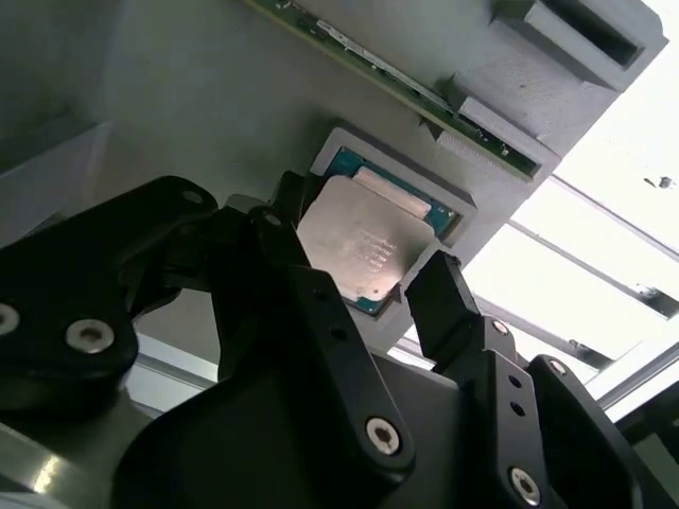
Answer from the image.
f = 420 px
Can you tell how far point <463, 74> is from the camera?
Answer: About 132mm.
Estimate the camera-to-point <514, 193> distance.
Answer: It's 152mm away.
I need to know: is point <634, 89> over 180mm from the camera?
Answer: nope
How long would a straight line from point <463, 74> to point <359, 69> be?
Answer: Straight line: 42mm.
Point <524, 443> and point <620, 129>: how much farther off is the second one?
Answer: Around 72mm, I think.
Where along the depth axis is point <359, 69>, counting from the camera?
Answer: Somewhere near 108mm.
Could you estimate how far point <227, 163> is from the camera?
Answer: Its depth is about 151mm.
